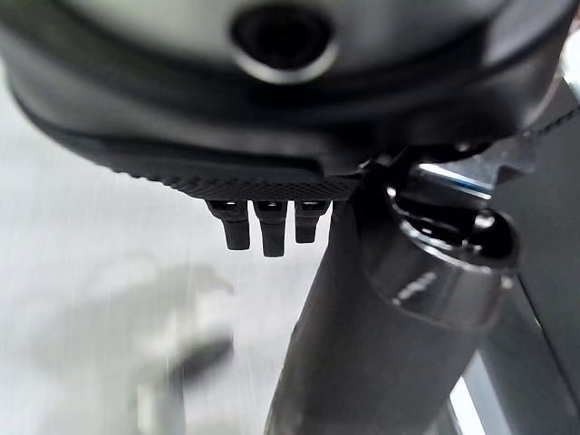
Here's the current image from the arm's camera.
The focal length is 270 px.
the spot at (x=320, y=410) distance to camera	83 millimeters
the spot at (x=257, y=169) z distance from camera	66 millimeters
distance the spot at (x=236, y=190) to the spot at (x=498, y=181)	74 millimeters
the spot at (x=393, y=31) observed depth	42 millimeters
